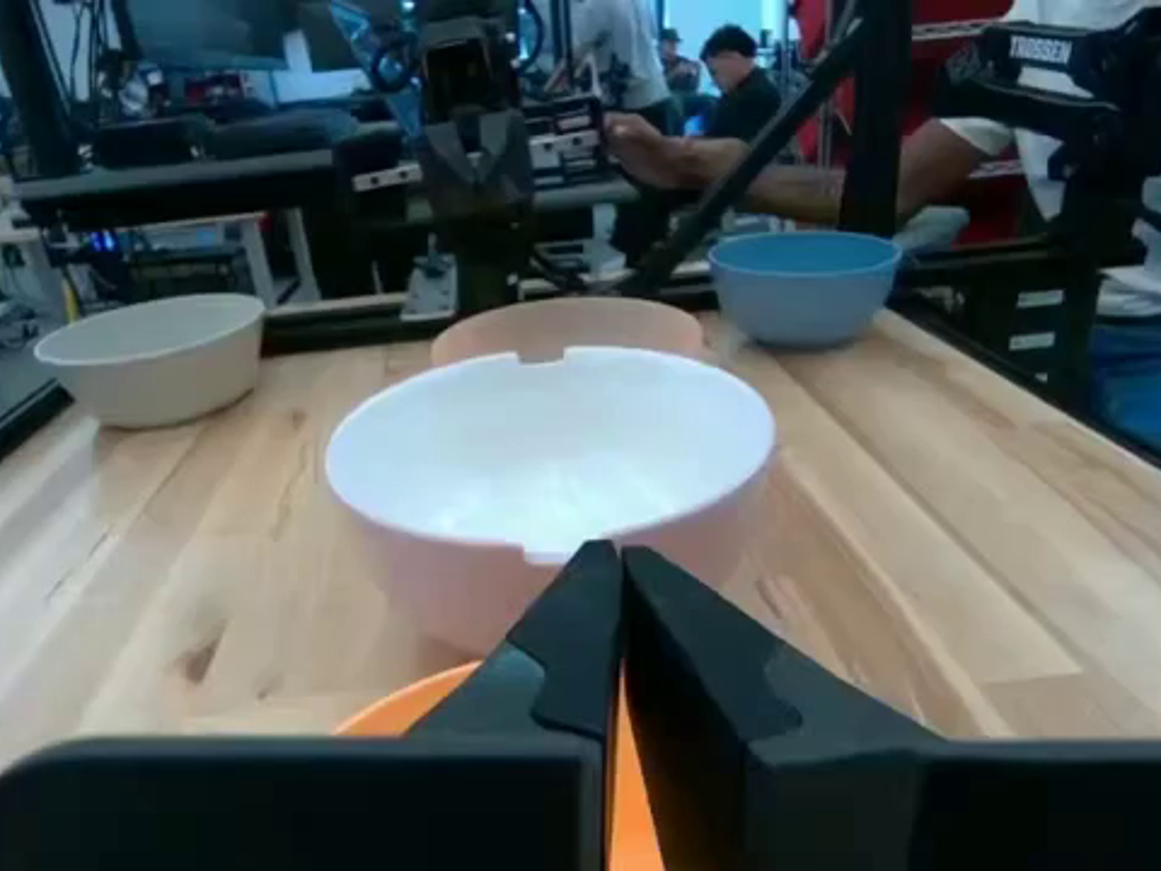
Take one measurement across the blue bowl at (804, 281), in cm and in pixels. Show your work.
Real size ≈ 13.3 cm
Opposite edges: (717, 289), (891, 289)
Apparent size = 891 - 717 = 174 px
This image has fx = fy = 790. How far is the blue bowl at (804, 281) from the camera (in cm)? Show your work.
Depth = focal length · real size / apparent size = 790 · 13.3 / 174 = 60.4 cm
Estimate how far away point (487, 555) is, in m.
0.249
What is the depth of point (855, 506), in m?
0.418
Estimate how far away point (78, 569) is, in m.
0.427
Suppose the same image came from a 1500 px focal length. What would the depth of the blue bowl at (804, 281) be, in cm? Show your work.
Depth = focal length · real size / apparent size = 1500 · 13.3 / 174 = 114.7 cm
